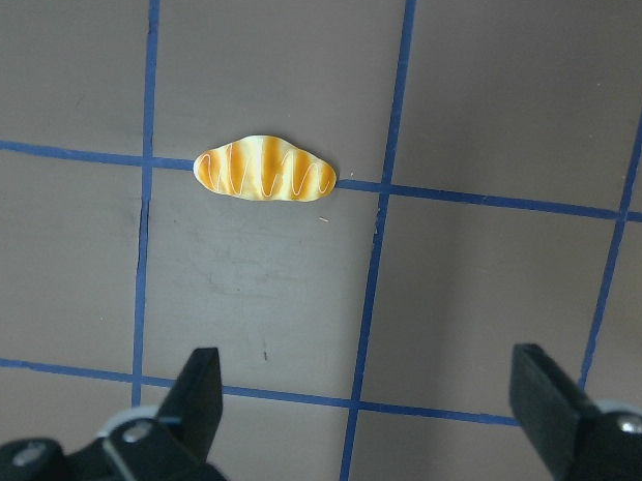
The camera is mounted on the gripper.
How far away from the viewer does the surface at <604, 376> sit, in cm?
50.8 cm
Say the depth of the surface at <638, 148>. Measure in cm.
46.0 cm
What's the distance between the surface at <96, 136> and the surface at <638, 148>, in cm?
52.7 cm
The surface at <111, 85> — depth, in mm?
467 mm
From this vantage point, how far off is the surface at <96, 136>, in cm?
47.8 cm
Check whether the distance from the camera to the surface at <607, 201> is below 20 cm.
no
